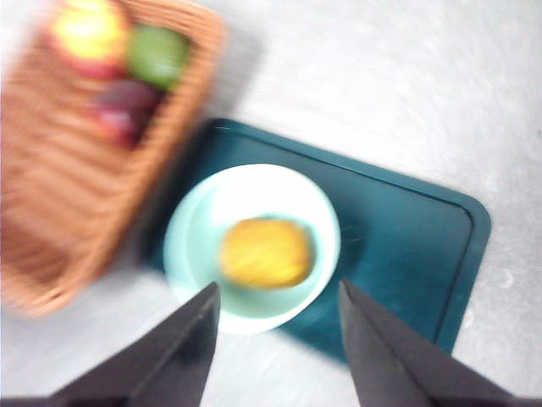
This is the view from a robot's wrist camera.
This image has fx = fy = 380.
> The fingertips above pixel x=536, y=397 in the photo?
yes
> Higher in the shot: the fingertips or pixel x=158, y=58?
pixel x=158, y=58
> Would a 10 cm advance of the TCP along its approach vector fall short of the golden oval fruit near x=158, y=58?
yes
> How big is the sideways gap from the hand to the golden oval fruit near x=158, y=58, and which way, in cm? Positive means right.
-10.5
